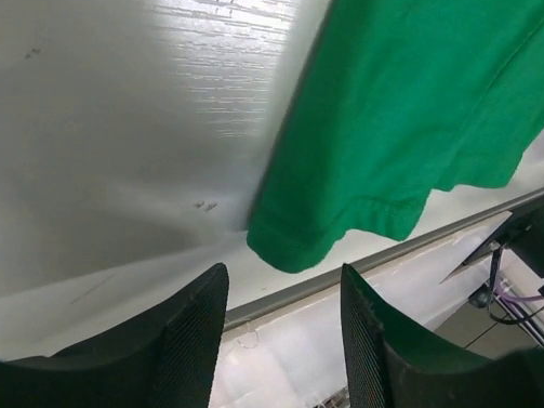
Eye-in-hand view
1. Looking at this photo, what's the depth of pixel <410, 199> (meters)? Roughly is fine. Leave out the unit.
0.18
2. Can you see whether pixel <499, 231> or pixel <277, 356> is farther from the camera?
pixel <499, 231>
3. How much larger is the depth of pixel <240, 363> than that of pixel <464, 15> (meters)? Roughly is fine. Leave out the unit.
0.13
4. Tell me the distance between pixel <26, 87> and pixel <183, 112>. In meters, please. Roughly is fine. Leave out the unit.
0.03
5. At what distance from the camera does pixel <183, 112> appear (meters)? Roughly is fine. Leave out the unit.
0.10
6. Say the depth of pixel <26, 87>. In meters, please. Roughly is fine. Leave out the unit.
0.08
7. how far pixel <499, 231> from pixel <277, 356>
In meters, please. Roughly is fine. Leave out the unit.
0.28
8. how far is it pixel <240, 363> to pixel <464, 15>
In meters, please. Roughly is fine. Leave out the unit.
0.21
